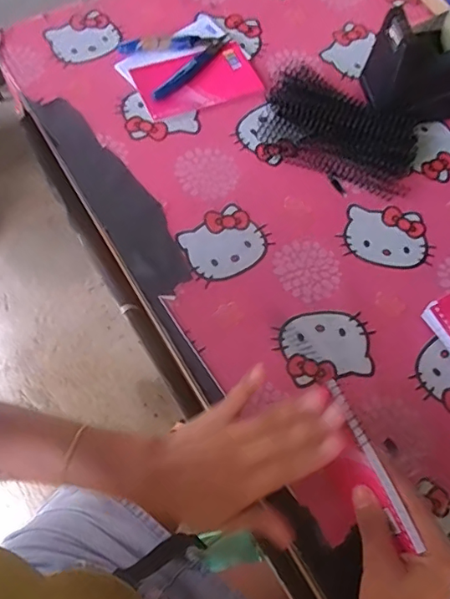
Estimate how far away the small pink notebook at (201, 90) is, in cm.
56.2
